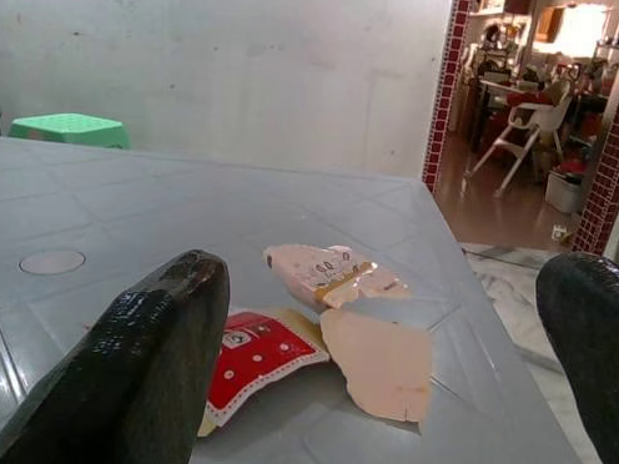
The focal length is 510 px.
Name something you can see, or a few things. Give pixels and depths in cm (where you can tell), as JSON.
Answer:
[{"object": "trash", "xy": [316, 331], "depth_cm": 34.4}, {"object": "doorway", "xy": [531, 81]}]

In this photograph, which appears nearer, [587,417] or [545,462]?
[587,417]

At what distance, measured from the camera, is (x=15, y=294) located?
38.4 centimetres

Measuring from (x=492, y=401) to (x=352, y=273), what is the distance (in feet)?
0.416

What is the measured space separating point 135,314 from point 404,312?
352mm

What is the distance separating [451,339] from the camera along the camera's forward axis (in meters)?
0.371

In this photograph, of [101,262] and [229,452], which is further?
[101,262]

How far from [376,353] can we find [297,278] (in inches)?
2.99

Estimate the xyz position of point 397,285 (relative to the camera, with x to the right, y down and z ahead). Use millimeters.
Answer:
(65, 39, 373)

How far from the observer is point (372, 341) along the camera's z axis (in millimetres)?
329

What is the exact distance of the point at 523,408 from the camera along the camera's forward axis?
30.5cm

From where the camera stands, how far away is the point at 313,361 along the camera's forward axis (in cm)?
30.7

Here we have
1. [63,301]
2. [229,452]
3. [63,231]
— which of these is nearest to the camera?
[229,452]

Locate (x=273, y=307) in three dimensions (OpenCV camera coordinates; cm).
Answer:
(-2.7, 5.8, 39.2)

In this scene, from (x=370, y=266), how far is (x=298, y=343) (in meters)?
0.092

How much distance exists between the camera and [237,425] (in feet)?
0.896

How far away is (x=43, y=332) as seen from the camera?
34.1cm

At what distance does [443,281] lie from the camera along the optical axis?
46.6cm
